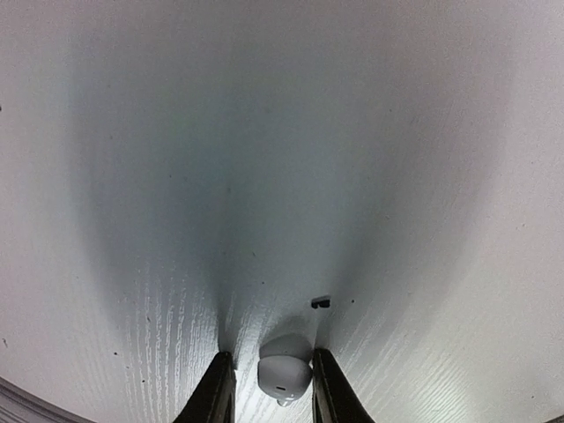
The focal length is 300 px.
depth of the white earbud at [284, 377]
Roughly is fine.
Answer: Relative to the camera, the white earbud at [284, 377] sits at a depth of 9 cm.
Camera distance of point [49, 278]? Roughly is fine.
Answer: As far as I can tell, point [49, 278] is 8 cm from the camera.
Is it point [426, 349] or point [538, 204] that's closer to the camera?
Answer: Measured from the camera, the closer of point [426, 349] and point [538, 204] is point [538, 204].
Who's farther from the camera here, point [143, 115] or point [178, 340]?
Answer: Between point [178, 340] and point [143, 115], the one that lies farther from the camera is point [178, 340].
Depth reading at point [239, 258]? Roughly is fine.
Answer: The depth of point [239, 258] is 8 cm.
Determine the distance from the white earbud at [284, 377] to point [426, 349]. Roughly is fine.
Answer: The distance from the white earbud at [284, 377] to point [426, 349] is 5 cm.
